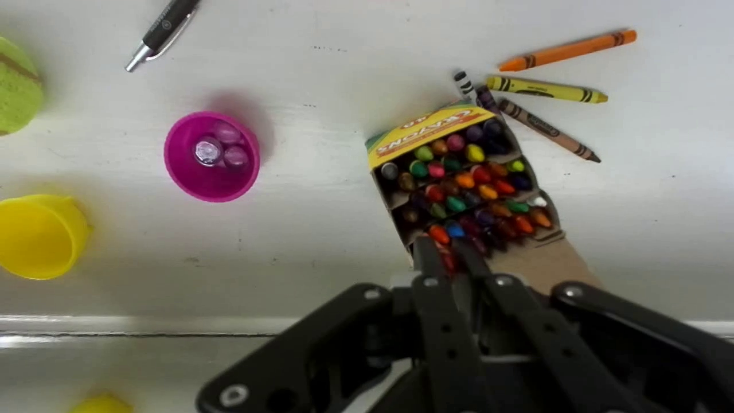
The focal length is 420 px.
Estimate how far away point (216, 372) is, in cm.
37.7
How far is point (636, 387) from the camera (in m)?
0.104
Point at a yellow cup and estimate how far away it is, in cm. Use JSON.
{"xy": [44, 228], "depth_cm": 30.5}
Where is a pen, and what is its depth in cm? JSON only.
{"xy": [172, 22], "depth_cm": 25.9}
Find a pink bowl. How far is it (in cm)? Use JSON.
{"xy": [215, 184], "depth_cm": 28.8}
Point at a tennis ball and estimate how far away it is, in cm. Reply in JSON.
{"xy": [21, 92], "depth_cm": 24.3}
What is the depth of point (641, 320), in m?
0.106
